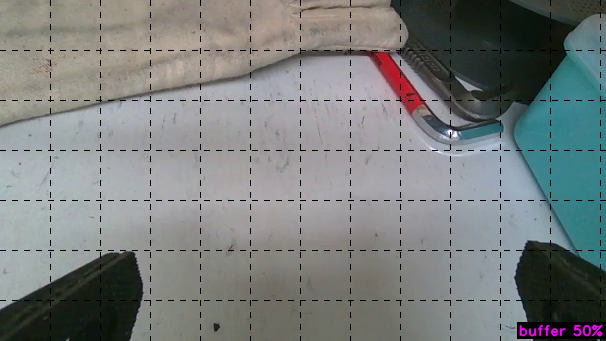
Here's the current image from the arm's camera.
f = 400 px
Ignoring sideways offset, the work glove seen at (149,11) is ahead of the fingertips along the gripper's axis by 17 cm.
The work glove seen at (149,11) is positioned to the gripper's left.
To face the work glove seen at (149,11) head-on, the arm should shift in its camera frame up.
